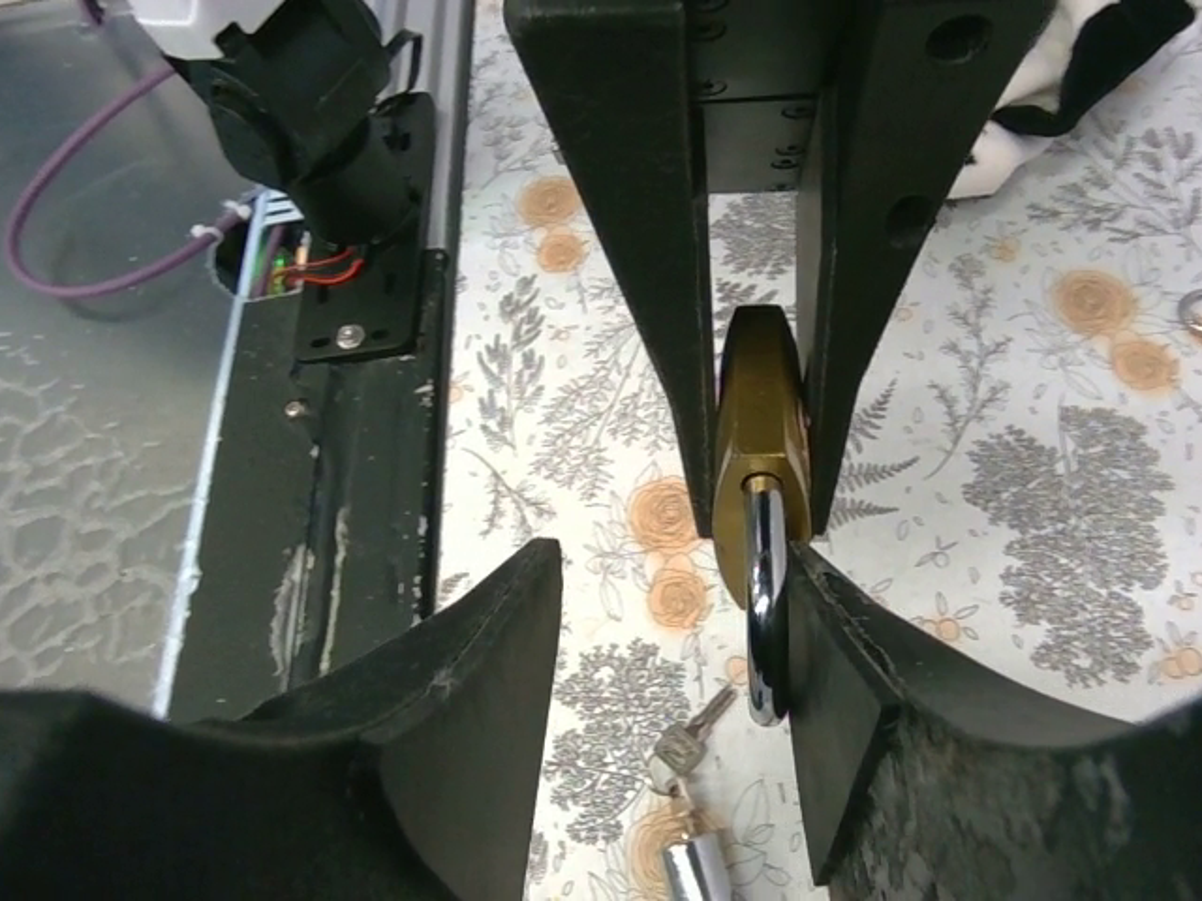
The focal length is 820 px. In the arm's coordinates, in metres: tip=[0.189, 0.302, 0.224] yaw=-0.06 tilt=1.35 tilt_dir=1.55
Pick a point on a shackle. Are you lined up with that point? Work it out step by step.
Shackle: at (769, 622)
Going straight down, the gripper lands at: (744, 734)
Offset right in the picture ≈ 0.018 m
Offset up in the picture ≈ -0.017 m (measured in the arm's xy plane; from this camera angle, the point appears above the landing spot)
Picture right, in the arm's axes = (cos(yaw), sin(yaw)) = (cos(-0.06), sin(-0.06)) = (0.998, -0.060)
Picture up, in the arm's axes = (-sin(yaw), cos(yaw)) = (0.060, 0.998)
Move = offset right × picture right + offset up × picture up = 0.018 × (0.998, -0.060) + (-0.017) × (0.060, 0.998) = (0.017, -0.018) m
New position = tip + move = (0.189, 0.302) + (0.017, -0.018) = (0.206, 0.284) m
Distance to move = √(0.017² + (-0.018)²) = 0.025 m
Lined up (within 0.02 m)? 0.025 ≥ 0.02, so no
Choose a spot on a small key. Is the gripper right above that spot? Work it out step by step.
Small key: at (690, 742)
Going straight down, the gripper lands at: (744, 734)
Offset right in the picture ≈ -0.023 m
Offset up in the picture ≈ -0.003 m
Picture right, in the arm's axes = (cos(yaw), sin(yaw)) = (cos(-0.06), sin(-0.06)) = (0.998, -0.060)
Picture up, in the arm's axes = (-sin(yaw), cos(yaw)) = (0.060, 0.998)
Move = offset right × picture right + offset up × picture up = -0.023 × (0.998, -0.060) + (-0.003) × (0.060, 0.998) = (-0.023, -0.002) m
New position = tip + move = (0.189, 0.302) + (-0.023, -0.002) = (0.166, 0.300) m
Distance to move = √((-0.023)² + (-0.002)²) = 0.023 m
Lined up (within 0.02 m)? 0.023 ≥ 0.02, so no
